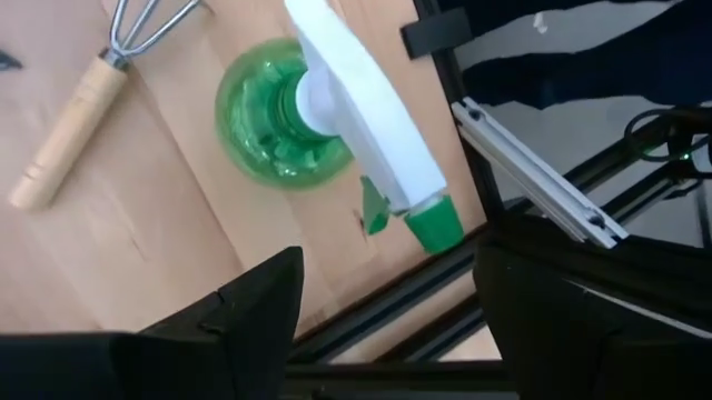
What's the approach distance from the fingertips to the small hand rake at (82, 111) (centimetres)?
10.0 centimetres
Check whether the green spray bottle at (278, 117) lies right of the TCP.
no
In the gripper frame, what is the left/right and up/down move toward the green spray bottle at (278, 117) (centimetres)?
left: 4.9 centimetres / up: 3.5 centimetres
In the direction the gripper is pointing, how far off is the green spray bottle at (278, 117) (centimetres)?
7.8 centimetres
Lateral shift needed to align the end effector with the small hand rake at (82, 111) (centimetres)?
left: 15.9 centimetres
